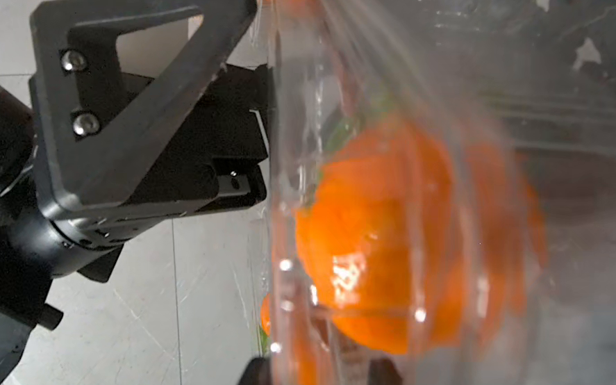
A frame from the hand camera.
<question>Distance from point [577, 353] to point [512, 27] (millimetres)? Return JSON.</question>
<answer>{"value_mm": 95}</answer>
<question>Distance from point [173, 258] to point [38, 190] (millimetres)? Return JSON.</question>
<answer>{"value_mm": 645}</answer>
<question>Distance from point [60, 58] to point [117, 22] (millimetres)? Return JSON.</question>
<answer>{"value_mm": 20}</answer>
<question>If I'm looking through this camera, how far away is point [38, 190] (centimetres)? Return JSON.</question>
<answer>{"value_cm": 14.5}</answer>
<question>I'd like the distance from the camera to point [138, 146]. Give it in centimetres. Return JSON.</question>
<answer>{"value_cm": 14.1}</answer>
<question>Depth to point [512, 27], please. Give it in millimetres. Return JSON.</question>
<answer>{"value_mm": 148}</answer>
